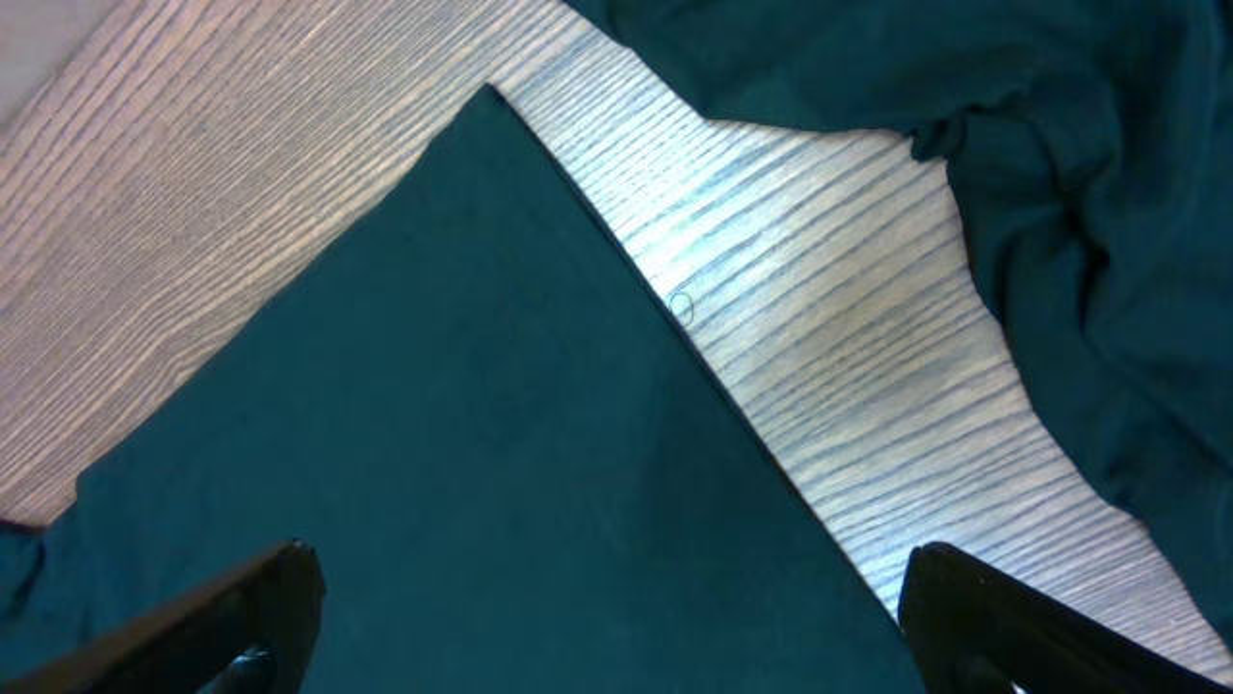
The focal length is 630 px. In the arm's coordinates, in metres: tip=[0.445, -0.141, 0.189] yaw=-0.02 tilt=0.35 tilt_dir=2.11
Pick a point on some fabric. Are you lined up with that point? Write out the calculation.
Fabric: pixel (459, 417)
Spot straight below the gripper: (693, 367)
Gap right in the picture ~ -0.114 m
Gap up in the picture ~ -0.030 m
Picture right, in the arm's axes = (cos(yaw), sin(yaw)) = (cos(-0.02), sin(-0.02)) = (1.000, -0.020)
Picture up, in the arm's axes = (-sin(yaw), cos(yaw)) = (0.020, 1.000)
Move = gap right * picture right + gap up * picture up = -0.114 * (1.000, -0.020) + (-0.030) * (0.020, 1.000) = (-0.115, -0.028) m
Target = tip + move = (0.445, -0.141) + (-0.115, -0.028) = (0.330, -0.169) m
Distance to move = sqrt((-0.115)**2 + (-0.028)**2) = 0.118 m
Lined up (within 0.02 m)? 0.118 >= 0.02, so no
